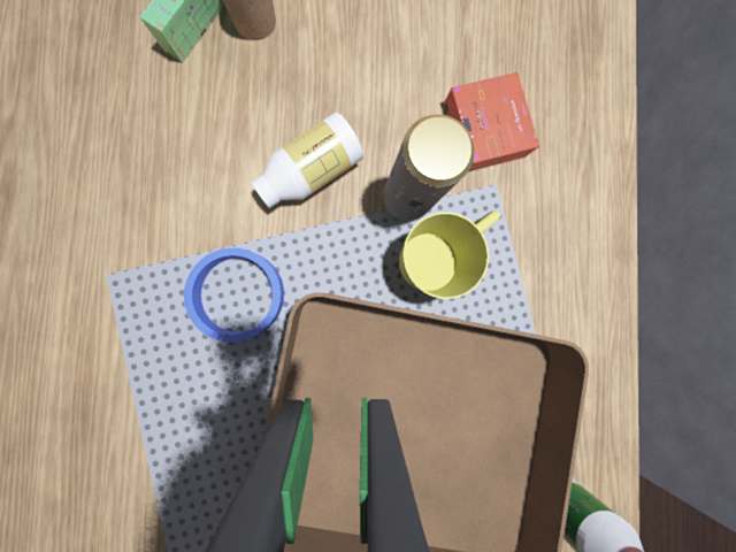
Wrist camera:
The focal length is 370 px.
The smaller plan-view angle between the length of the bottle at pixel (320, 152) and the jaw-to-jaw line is 35 degrees.
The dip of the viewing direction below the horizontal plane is 85 degrees.
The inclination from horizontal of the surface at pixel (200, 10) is 90 degrees.
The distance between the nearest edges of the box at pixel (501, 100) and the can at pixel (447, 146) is 42 mm.
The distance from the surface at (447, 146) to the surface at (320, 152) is 130 mm.
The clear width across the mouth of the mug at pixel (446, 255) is 73 mm.
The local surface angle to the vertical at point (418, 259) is 90 degrees.
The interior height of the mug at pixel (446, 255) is 68 mm.
